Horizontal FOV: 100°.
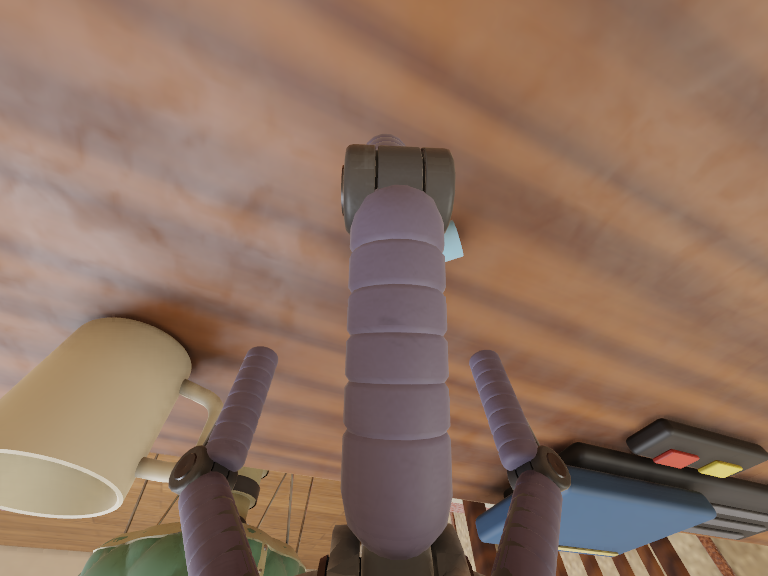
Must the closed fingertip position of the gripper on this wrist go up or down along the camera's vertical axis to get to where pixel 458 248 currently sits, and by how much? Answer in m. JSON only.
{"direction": "up", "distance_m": 0.029}

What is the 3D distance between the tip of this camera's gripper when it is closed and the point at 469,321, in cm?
12.8

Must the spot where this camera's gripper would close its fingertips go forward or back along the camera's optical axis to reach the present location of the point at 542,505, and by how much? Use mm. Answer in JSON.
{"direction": "back", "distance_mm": 37}

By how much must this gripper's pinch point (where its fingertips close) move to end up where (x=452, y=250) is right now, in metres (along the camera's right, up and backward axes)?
(0.040, 0.028, -0.046)

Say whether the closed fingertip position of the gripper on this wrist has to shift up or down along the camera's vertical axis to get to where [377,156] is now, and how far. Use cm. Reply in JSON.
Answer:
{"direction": "up", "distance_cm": 2.7}

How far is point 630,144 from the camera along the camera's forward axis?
16.7cm

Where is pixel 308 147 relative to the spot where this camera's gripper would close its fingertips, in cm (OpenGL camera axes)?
(-3.6, 7.9, -3.3)

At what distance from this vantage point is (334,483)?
205.8 centimetres

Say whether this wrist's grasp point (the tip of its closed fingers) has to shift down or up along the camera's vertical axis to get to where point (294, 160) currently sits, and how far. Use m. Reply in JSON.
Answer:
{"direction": "up", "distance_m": 0.074}

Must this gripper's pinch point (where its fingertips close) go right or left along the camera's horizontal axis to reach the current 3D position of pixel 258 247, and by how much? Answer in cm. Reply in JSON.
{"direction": "left", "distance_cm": 7.4}

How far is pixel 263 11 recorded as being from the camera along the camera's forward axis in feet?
0.433

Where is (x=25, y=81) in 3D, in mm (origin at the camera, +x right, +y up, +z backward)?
(-160, 92, -144)

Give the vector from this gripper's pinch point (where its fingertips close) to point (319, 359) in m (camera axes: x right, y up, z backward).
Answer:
(-0.049, -0.050, -0.128)

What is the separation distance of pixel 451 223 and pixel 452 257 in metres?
0.019

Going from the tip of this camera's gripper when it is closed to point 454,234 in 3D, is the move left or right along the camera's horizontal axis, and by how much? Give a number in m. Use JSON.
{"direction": "right", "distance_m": 0.041}

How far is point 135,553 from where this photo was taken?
54.1 cm

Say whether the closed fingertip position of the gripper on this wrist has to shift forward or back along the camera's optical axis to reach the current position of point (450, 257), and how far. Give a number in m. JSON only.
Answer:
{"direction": "forward", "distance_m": 0.050}

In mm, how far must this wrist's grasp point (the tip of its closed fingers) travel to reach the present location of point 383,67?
107
